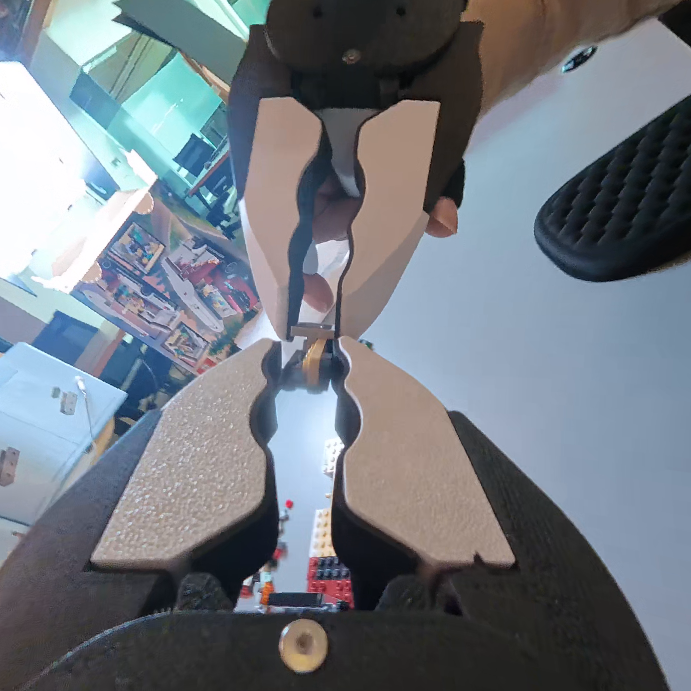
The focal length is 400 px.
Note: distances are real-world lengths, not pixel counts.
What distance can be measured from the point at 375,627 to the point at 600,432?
250 mm

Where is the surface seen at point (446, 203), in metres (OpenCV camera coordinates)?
(0.036, -0.052, 0.159)

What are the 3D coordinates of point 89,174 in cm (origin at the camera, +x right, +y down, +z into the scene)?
(-44.4, -29.1, 66.6)

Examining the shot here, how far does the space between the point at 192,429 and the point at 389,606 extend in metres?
0.05

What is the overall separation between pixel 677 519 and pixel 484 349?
16.8 cm

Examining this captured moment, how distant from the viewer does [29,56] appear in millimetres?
4782

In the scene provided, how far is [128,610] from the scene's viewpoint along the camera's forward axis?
0.168 ft

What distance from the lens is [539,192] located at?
421mm

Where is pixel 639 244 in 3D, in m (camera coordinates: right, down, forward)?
(0.191, -0.065, 0.293)

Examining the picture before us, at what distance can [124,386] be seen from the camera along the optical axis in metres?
2.09

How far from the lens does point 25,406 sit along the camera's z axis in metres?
0.38

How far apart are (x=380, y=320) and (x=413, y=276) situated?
6.3 centimetres

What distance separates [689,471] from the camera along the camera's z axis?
21.6 cm

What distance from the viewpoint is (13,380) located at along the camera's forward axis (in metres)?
0.39

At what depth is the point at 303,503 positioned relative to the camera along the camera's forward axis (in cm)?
37.2

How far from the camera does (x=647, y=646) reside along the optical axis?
5.6 centimetres
